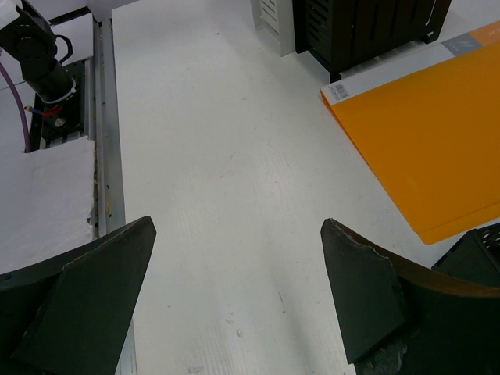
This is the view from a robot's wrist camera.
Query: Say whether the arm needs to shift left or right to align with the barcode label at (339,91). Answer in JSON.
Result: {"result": "right"}
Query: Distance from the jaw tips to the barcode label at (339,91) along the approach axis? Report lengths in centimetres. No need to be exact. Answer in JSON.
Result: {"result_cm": 30}
